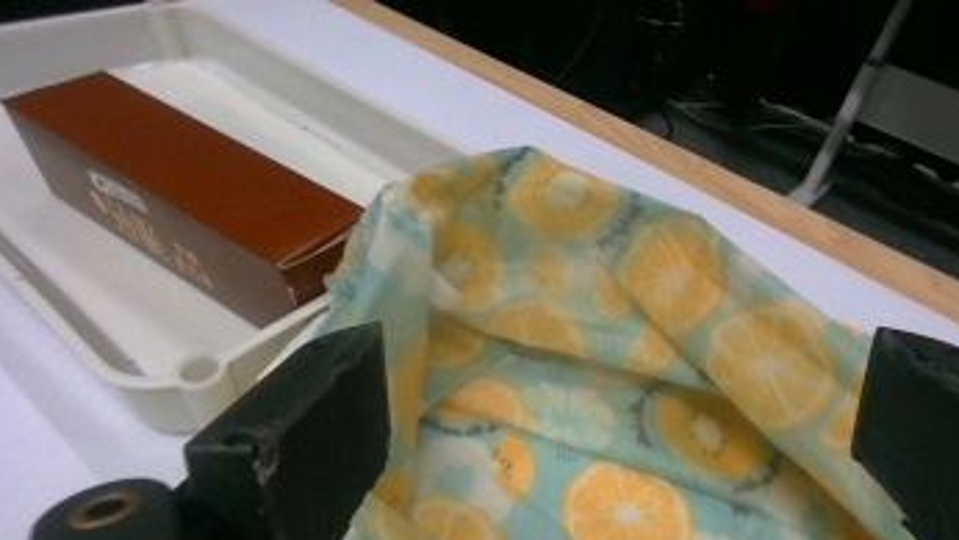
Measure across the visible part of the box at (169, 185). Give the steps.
True size ≈ 6.5 cm
Edge pixels: (137, 246), (201, 126)
Size in the image = sqrt((201 - 137)^2 + (246 - 126)^2) = 136 px
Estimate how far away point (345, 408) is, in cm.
7.8
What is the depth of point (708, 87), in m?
2.06
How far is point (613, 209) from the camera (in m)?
0.26
